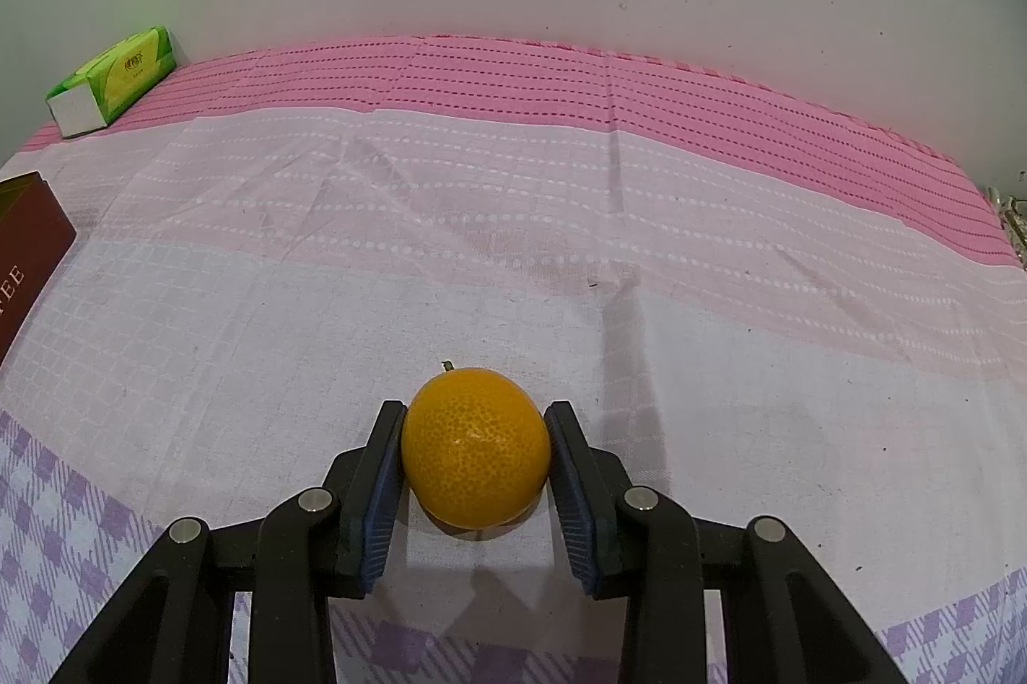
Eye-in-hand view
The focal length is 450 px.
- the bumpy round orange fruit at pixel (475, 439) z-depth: 4 inches.
